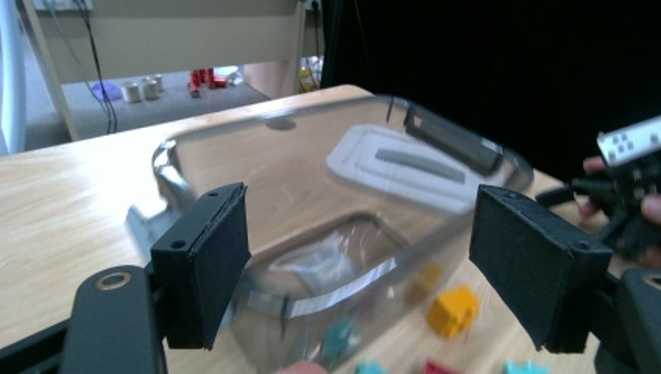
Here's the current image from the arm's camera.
The distance from the camera to the surface at (572,158) comes out to 106.3 cm.
The distance from the camera to the surface at (226,167) comes out to 25.4 cm.
The distance from the camera to the surface at (465,172) comes out to 29.4 cm.
The distance from the camera to the surface at (487,309) comes out to 29.8 cm.
The distance from the camera to the surface at (217,340) comes out to 24.5 cm.
